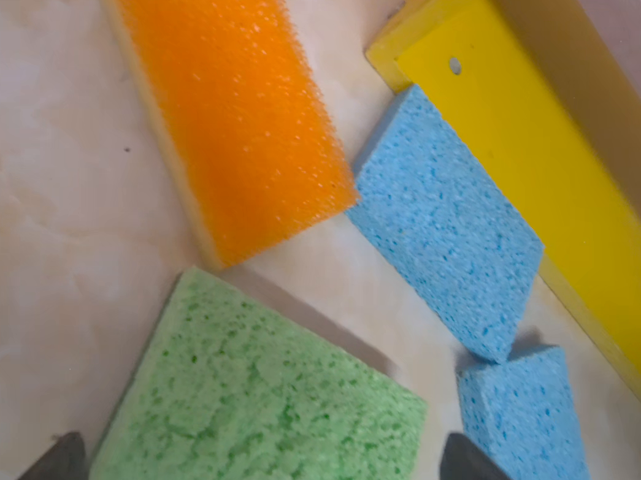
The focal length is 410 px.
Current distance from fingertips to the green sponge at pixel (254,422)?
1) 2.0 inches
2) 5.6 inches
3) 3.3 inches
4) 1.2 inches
1
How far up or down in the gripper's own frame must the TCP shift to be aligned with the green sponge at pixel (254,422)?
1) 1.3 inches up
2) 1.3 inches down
2
